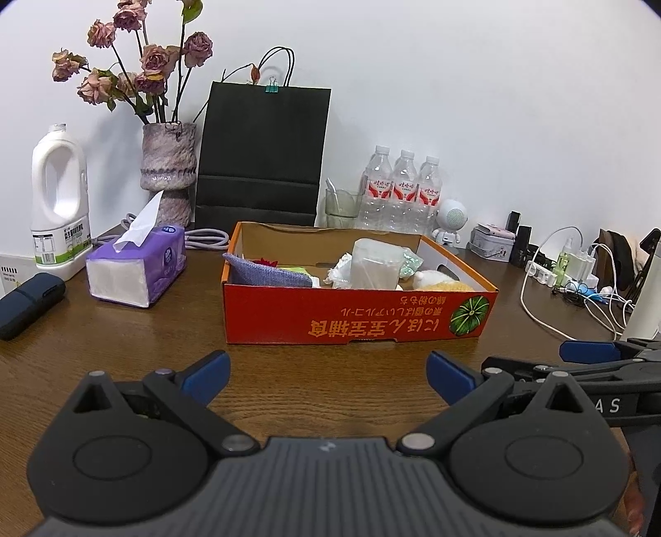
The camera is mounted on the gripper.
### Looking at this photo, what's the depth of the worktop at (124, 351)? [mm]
Roughly 260 mm from the viewpoint.

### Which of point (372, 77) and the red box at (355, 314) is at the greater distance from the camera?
Point (372, 77).

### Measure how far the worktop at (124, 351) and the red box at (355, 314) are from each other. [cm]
Straight line: 24.7 cm.

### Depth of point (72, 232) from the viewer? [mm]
The camera is 348 mm from point (72, 232).

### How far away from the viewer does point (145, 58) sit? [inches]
14.7 in or so.

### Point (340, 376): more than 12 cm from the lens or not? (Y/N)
Y

